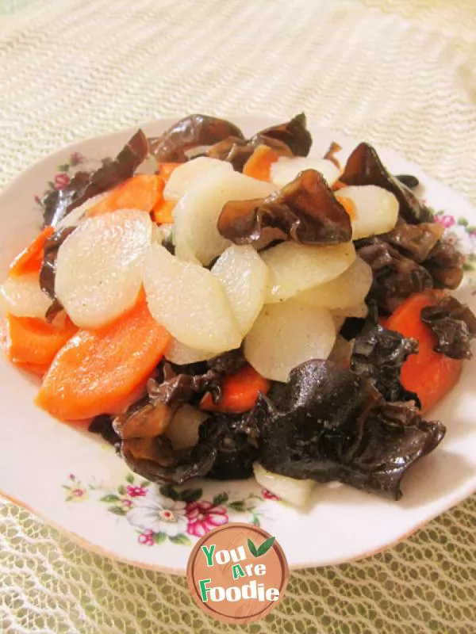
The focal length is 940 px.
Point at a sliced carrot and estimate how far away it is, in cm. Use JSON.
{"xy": [103, 365], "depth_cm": 35.7}
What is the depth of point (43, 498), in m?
0.32
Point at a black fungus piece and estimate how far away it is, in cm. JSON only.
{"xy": [340, 431], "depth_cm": 32.3}
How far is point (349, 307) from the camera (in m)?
0.36
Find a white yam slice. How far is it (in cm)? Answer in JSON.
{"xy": [102, 266], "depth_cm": 36.8}
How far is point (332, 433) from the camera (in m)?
0.32
